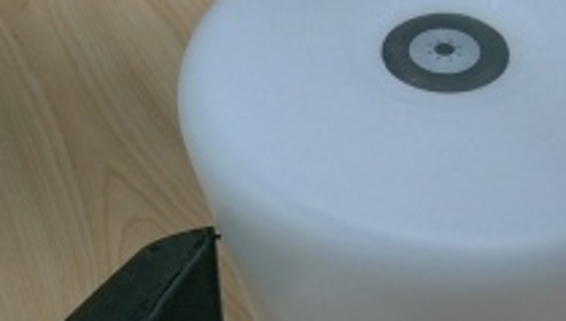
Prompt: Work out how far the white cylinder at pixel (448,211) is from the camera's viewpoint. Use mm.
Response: The camera is 60 mm from the white cylinder at pixel (448,211).

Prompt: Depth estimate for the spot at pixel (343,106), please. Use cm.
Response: Looks like 7.2 cm.

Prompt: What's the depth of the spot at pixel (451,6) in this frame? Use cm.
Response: It's 8.1 cm away.

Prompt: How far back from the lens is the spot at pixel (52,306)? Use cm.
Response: I'd say 21.3 cm.

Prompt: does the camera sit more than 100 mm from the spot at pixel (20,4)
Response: yes

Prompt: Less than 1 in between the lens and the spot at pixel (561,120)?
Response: no

